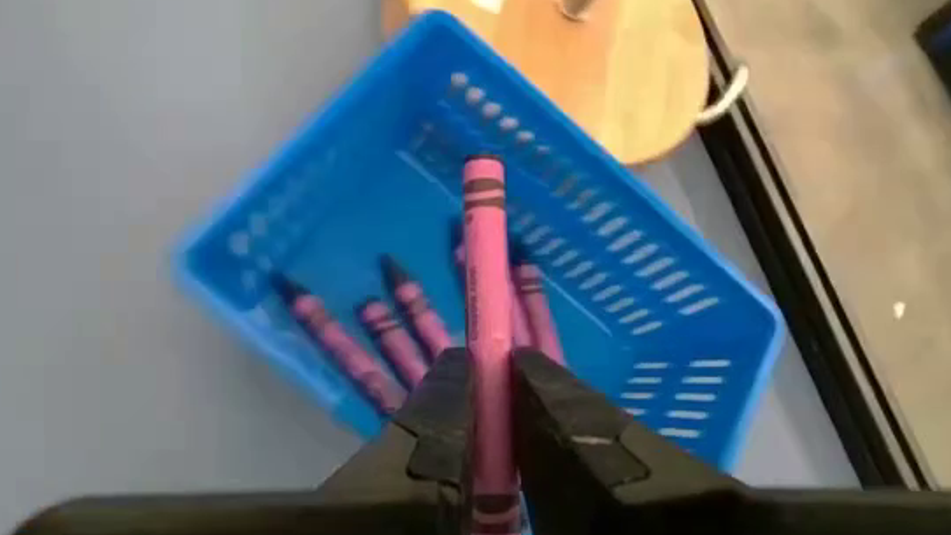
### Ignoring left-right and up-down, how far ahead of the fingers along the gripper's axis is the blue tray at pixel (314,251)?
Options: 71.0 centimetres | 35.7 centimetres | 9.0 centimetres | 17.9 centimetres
9.0 centimetres

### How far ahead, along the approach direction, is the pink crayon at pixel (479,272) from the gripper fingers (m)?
0.006 metres

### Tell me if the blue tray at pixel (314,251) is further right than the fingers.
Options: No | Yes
No

